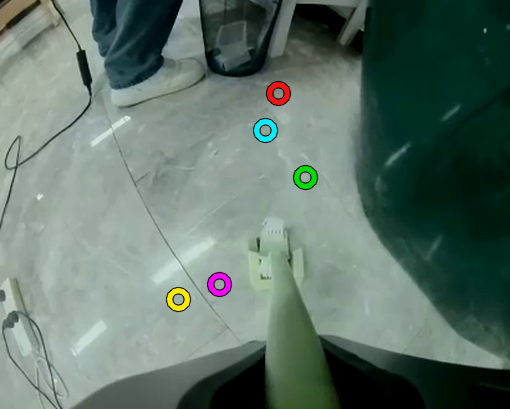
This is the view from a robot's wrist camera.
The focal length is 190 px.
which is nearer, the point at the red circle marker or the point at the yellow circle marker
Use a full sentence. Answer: Of the two, the point at the red circle marker and the point at the yellow circle marker, the one nearest the camera is the point at the yellow circle marker.
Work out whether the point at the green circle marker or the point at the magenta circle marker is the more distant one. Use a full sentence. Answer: Of the two, the point at the green circle marker and the point at the magenta circle marker, the farther is the point at the green circle marker.
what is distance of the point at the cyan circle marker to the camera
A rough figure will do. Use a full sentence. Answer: The point at the cyan circle marker is at a depth of 20 in.
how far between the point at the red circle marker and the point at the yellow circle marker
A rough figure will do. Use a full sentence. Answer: Measured point to point, the point at the red circle marker and the point at the yellow circle marker are 25 in apart.
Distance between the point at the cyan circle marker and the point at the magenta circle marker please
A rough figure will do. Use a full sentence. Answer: The actual distance between the point at the cyan circle marker and the point at the magenta circle marker is close to 16 in.
